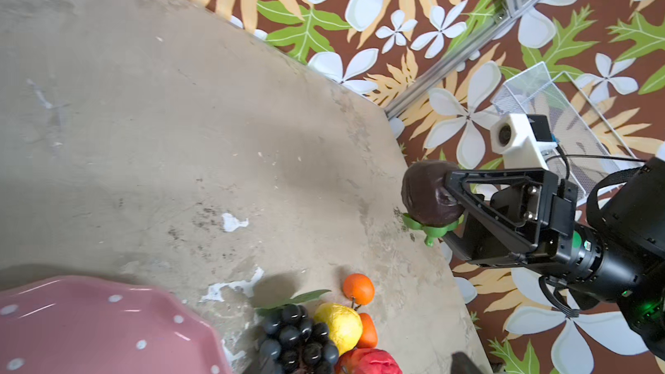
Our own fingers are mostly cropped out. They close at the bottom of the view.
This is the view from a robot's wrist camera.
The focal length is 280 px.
Quick one: lateral offset from the jaws to the lemon in m?
=> Left by 0.020 m
How big is the sideways gap from the hand to the red apple located at x=368, y=369, and which way in m?
=> Right by 0.006 m
Would the red apple located at x=368, y=369 remain out ahead of the end effector after it moves 0.2 m forward?
=> No
Along the gripper's pointing direction, would the lemon lie beyond a 0.12 m advance?
=> Yes
